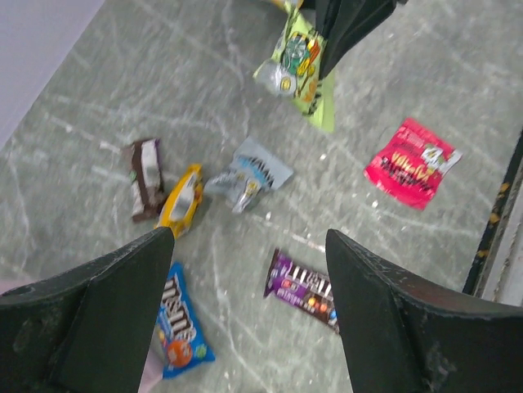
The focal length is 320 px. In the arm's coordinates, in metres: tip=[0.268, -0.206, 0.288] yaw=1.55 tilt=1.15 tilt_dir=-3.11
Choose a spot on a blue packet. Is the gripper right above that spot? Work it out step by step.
Blue packet: at (185, 348)
Where the gripper would land: (288, 271)
Offset right in the image ≈ -0.125 m
Offset up in the image ≈ -0.091 m
Image right, in the arm's axes = (cos(yaw), sin(yaw)) = (cos(1.55), sin(1.55)) = (0.021, 1.000)
Image up, in the arm's axes = (-sin(yaw), cos(yaw)) = (-1.000, 0.021)
Move = offset right × image right + offset up × image up = -0.125 × (0.021, 1.000) + (-0.091) × (-1.000, 0.021) = (0.088, -0.127) m
New position = tip + move = (0.268, -0.206) + (0.088, -0.127) = (0.356, -0.333) m
Distance to move = √(0.088² + (-0.127)²) = 0.155 m
Lined up (within 0.02 m)? 0.155 ≥ 0.02, so no
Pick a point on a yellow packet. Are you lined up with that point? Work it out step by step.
Yellow packet: at (289, 74)
Where the gripper would land: (288, 271)
Offset right in the image ≈ 0.012 m
Offset up in the image ≈ 0.142 m
Image right, in the arm's axes = (cos(yaw), sin(yaw)) = (cos(1.55), sin(1.55)) = (0.021, 1.000)
Image up, in the arm's axes = (-sin(yaw), cos(yaw)) = (-1.000, 0.021)
Move = offset right × image right + offset up × image up = 0.012 × (0.021, 1.000) + 0.142 × (-1.000, 0.021) = (-0.142, 0.015) m
New position = tip + move = (0.268, -0.206) + (-0.142, 0.015) = (0.126, -0.191) m
Distance to move = √((-0.142)² + 0.015²) = 0.143 m
Lined up (within 0.02 m)? 0.143 ≥ 0.02, so no
